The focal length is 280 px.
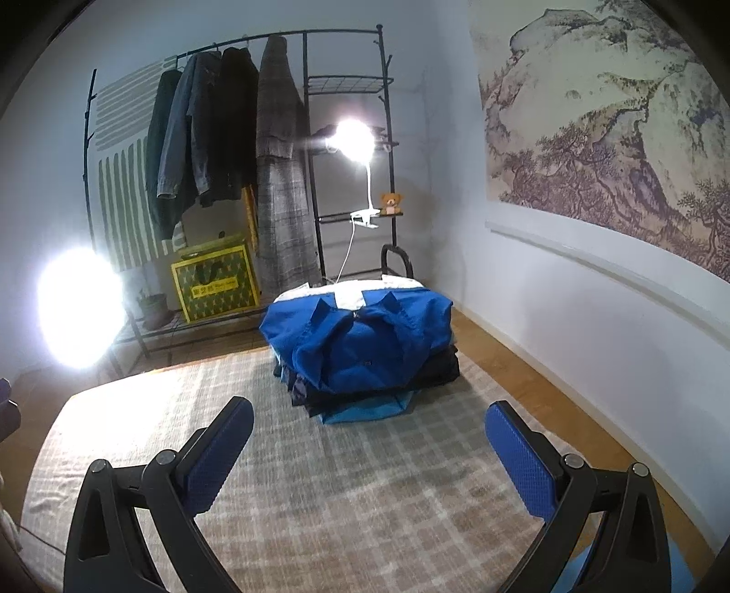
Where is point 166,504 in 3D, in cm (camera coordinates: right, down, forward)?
(-5.0, 4.8, 4.4)

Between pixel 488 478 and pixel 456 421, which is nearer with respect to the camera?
pixel 488 478

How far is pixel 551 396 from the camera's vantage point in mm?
860

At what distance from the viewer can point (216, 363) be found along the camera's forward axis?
24.70 inches

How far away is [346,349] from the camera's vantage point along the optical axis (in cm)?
43.8

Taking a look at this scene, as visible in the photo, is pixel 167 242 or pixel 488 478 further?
pixel 167 242

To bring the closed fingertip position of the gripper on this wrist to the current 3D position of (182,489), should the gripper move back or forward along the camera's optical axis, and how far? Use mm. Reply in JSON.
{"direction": "back", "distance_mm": 74}

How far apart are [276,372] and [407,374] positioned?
0.998 ft

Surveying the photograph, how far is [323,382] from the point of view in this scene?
0.410 m

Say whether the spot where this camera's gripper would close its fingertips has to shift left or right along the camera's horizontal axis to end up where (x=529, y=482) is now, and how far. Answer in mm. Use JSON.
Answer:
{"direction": "right", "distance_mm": 51}

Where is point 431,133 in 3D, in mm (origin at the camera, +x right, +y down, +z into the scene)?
(368, -1024, 1296)

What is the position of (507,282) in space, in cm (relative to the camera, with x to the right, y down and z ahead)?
(62.3, -14.4, 110.7)

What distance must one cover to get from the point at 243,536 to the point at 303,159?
123.1 cm

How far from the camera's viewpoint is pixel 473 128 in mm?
989

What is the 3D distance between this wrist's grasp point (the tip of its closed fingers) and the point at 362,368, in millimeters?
302

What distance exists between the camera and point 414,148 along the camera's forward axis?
4.887ft

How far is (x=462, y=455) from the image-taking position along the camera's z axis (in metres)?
0.391

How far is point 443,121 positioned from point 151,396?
1.669m

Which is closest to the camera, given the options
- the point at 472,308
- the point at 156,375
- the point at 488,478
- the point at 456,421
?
the point at 488,478

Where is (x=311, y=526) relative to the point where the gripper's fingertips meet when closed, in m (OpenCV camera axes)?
(-0.075, 0.248, 0.159)

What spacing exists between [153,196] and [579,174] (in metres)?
1.425

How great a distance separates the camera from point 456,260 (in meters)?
1.459

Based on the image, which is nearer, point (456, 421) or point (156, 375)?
point (456, 421)

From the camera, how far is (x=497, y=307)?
1214 millimetres

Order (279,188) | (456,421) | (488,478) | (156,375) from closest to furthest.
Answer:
(488,478)
(456,421)
(156,375)
(279,188)

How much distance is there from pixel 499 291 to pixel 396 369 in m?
0.950

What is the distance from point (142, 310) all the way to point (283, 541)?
1.229m
